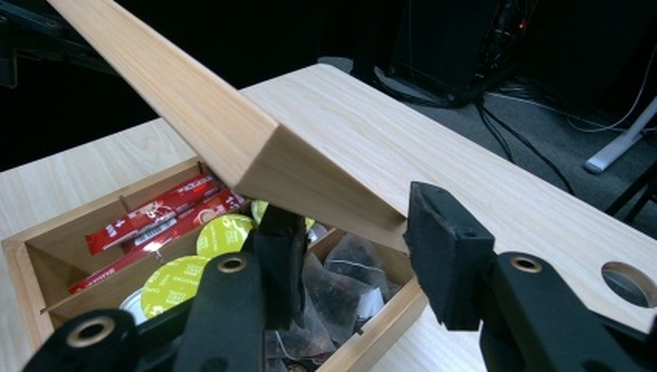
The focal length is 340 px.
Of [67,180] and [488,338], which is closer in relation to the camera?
[488,338]

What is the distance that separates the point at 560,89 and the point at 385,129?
159.8 cm

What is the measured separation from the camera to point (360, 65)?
174.4cm

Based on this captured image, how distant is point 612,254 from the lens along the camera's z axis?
353 millimetres

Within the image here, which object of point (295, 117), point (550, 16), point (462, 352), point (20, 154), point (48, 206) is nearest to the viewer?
point (462, 352)

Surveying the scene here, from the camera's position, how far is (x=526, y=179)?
1.421 ft

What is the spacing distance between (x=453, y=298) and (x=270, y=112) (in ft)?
1.553

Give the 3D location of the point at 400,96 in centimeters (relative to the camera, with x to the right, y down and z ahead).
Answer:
(38.1, -46.5, 176.6)

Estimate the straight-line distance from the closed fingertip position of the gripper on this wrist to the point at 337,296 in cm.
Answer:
13.9

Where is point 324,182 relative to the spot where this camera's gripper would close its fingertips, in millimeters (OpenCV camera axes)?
(-9, -7, -49)

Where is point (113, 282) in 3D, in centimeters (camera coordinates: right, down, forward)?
(-14.7, 6.7, 23.0)

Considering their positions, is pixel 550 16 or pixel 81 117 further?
pixel 550 16

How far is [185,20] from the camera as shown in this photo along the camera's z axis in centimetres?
100.5

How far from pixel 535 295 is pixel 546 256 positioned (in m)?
0.351

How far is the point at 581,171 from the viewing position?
1.450 metres

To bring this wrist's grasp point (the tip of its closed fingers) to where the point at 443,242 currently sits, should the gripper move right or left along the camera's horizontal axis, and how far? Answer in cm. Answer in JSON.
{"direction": "right", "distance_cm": 1.7}

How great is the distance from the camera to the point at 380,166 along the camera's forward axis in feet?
1.430

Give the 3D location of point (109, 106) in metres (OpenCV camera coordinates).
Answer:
(-0.615, -0.223, 0.940)

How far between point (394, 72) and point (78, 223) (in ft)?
5.815

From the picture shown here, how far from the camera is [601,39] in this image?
138.1 centimetres

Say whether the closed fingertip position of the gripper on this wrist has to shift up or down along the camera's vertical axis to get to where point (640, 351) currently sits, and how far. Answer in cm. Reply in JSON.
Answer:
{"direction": "down", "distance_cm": 2.2}

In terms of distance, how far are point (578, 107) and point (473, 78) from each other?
486 mm

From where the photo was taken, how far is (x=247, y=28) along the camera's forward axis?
1.185 m

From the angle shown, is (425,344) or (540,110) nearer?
(425,344)

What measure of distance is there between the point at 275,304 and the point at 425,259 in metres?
0.039

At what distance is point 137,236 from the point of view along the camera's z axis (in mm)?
259

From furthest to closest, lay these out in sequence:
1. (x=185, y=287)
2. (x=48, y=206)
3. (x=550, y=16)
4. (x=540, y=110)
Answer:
(x=540, y=110) > (x=550, y=16) > (x=48, y=206) > (x=185, y=287)
